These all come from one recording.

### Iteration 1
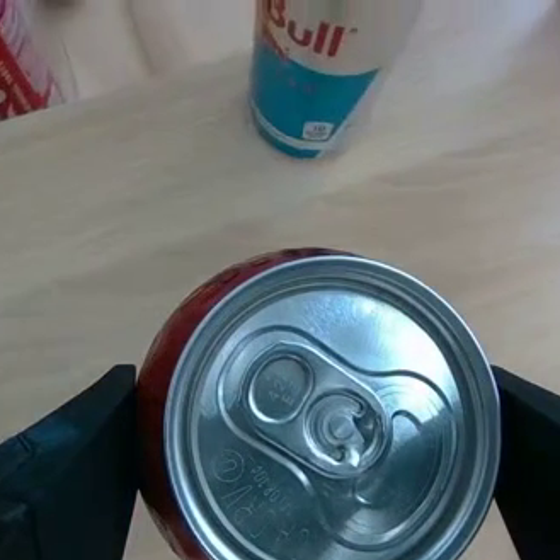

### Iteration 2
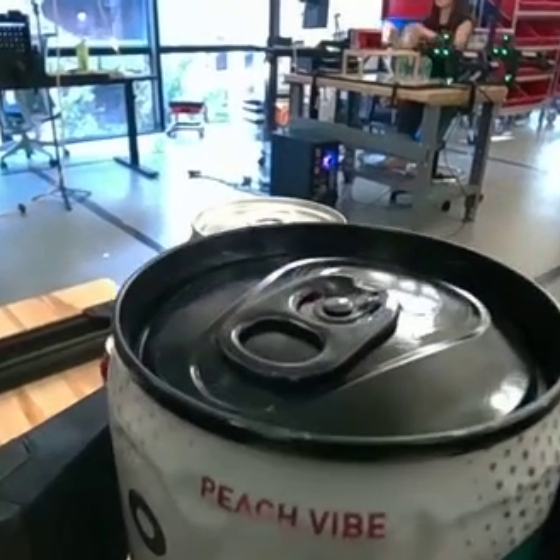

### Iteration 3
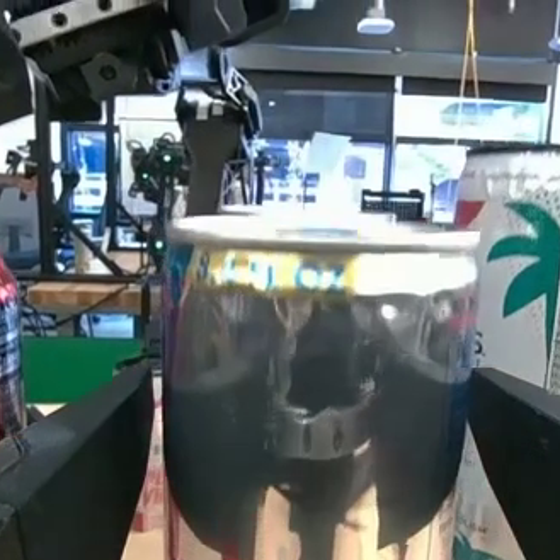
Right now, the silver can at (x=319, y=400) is 37 millimeters from the gripper tips.

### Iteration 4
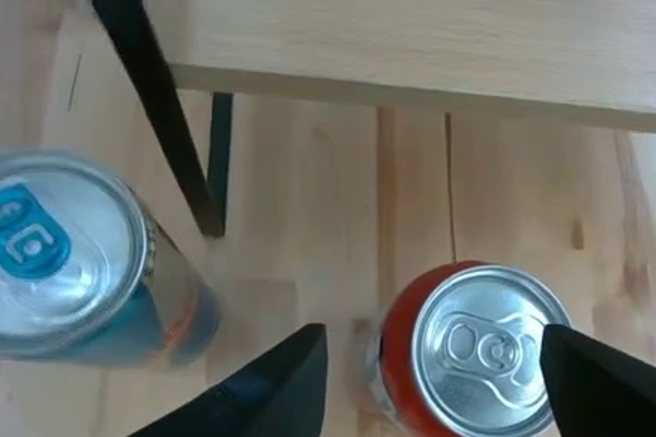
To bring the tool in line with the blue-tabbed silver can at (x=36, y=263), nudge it left.
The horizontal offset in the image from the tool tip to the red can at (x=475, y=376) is 12 millimeters to the right.
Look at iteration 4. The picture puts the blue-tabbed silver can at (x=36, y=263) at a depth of 118 millimeters.
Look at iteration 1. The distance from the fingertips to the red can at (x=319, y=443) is 21 millimeters.
